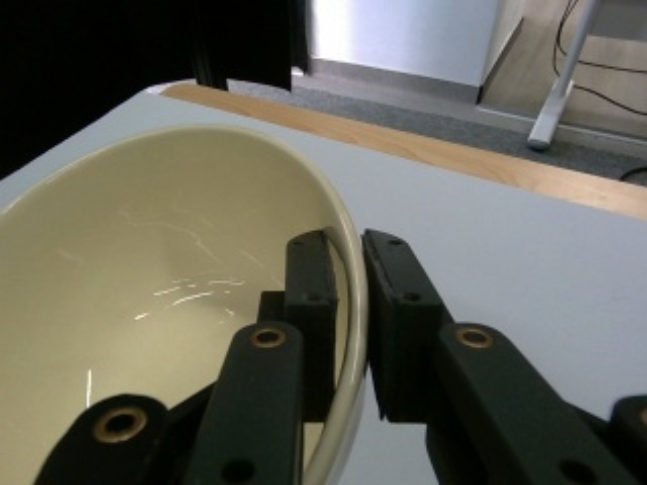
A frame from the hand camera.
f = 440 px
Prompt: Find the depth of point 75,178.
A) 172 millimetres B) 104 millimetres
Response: A

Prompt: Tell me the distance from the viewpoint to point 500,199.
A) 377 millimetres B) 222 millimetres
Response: A

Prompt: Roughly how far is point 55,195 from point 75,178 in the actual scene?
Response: 10 millimetres.

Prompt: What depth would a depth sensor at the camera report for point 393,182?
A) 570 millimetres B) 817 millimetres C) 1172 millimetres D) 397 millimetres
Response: D

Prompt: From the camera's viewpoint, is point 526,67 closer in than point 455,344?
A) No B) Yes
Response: A

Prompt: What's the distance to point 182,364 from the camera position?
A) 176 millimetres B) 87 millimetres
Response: A

